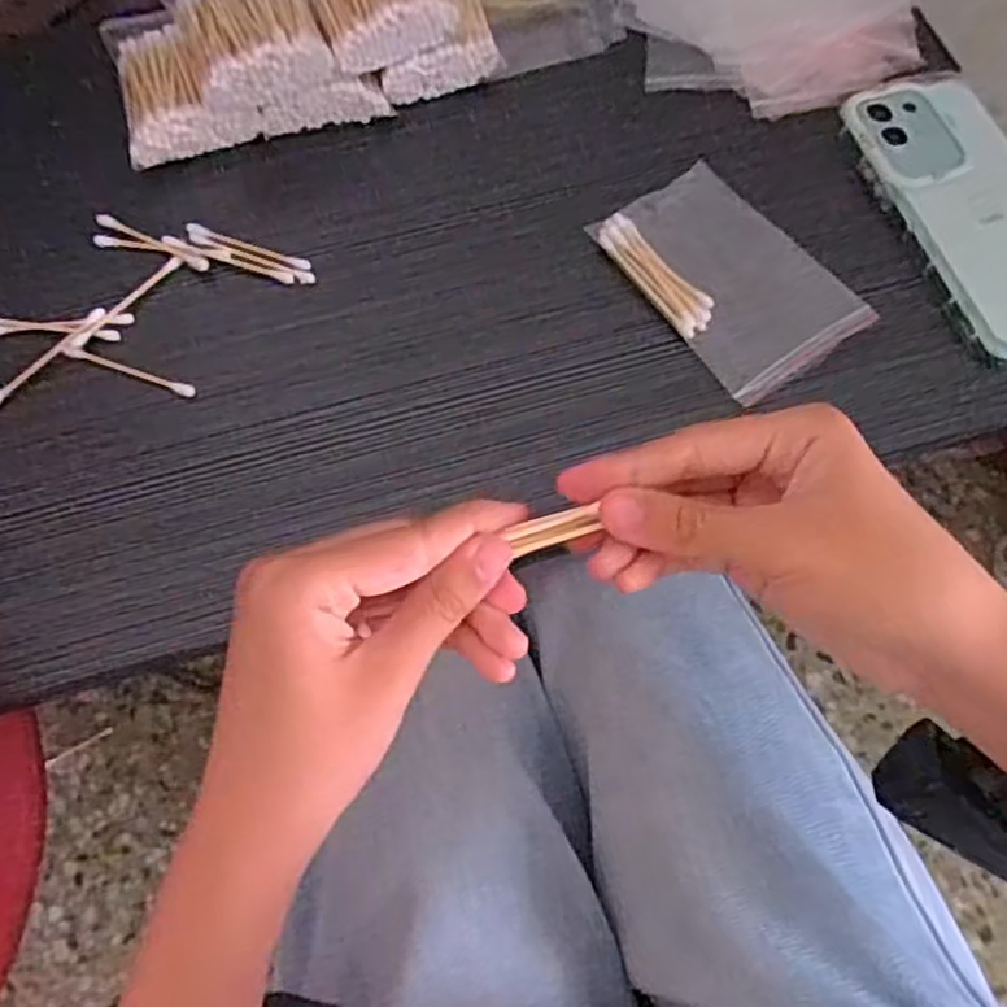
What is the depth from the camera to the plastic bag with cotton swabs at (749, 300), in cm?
41.2
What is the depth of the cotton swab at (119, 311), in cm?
41.8
